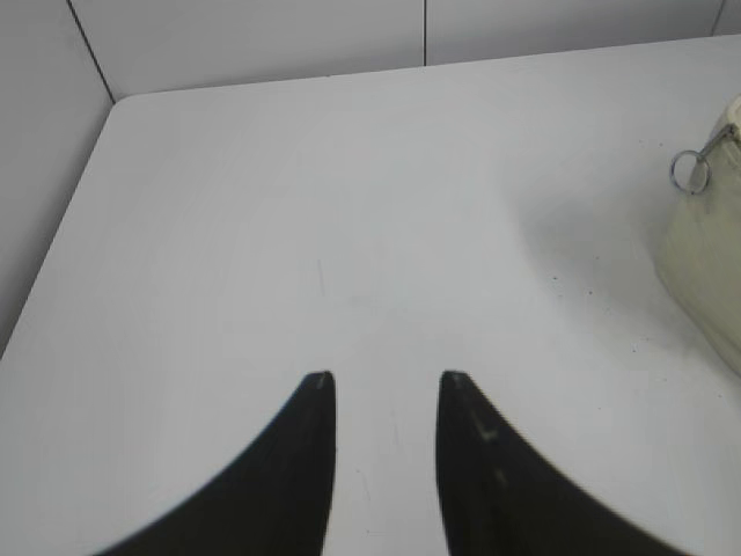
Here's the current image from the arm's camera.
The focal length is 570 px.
[request] How far ahead along the tool axis is the bag at (698, 263) from the TCP? Measure in cm.
[reply] Approx. 26.9 centimetres
[request] left or right to line up w/ the bag at (698, 263)?
[reply] Right
